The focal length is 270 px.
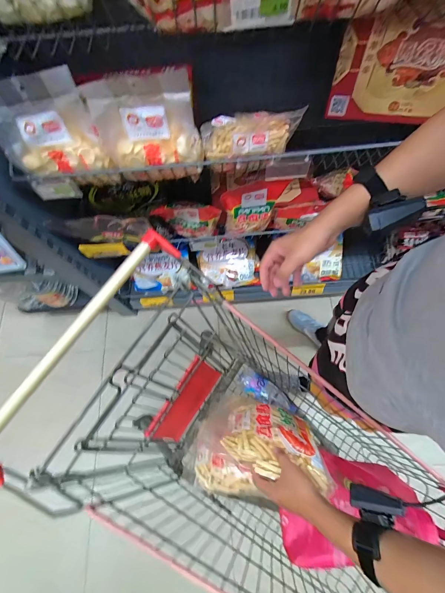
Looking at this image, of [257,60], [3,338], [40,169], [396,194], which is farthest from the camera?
[3,338]

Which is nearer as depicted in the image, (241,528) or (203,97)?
(241,528)

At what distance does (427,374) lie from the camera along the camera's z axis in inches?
10.17

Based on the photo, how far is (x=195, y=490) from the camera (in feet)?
2.544

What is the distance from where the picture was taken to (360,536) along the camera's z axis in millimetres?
375

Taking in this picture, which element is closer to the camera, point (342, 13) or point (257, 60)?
point (342, 13)

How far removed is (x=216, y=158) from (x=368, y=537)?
712 millimetres

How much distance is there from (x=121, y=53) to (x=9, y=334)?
1369 mm

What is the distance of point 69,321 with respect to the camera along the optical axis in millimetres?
1597

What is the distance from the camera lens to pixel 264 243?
1.328m

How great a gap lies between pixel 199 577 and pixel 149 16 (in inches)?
35.94

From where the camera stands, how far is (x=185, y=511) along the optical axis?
2.142ft

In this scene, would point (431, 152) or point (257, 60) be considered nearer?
point (431, 152)

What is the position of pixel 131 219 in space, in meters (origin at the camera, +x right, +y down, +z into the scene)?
(-0.245, -0.205, 0.733)

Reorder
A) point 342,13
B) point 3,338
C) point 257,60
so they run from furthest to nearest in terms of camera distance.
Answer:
point 3,338, point 257,60, point 342,13

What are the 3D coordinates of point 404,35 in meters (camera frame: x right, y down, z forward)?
(0.439, -0.628, 0.660)

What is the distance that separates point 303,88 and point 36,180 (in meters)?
0.892

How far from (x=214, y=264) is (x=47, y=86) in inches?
33.48

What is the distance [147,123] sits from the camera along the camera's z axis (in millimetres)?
542

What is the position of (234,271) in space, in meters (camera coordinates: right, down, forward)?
(0.057, -0.116, 1.287)

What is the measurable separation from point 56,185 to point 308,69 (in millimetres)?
816

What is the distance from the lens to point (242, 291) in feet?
4.255

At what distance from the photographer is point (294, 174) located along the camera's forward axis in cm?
68.8
